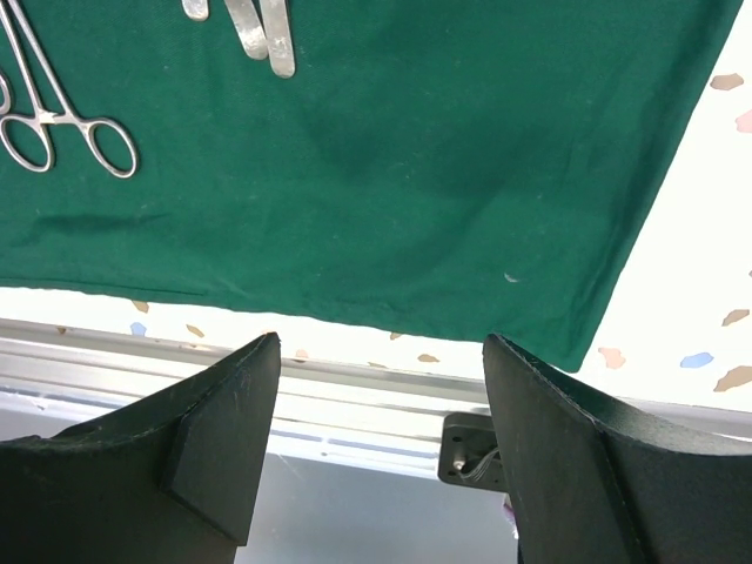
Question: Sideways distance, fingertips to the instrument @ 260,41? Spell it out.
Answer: two inches left

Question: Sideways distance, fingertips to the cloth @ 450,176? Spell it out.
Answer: one inch right

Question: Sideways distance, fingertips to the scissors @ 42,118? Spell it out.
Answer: six inches left

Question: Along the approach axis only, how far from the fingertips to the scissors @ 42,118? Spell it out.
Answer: five inches

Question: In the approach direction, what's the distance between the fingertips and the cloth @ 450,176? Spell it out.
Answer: three inches

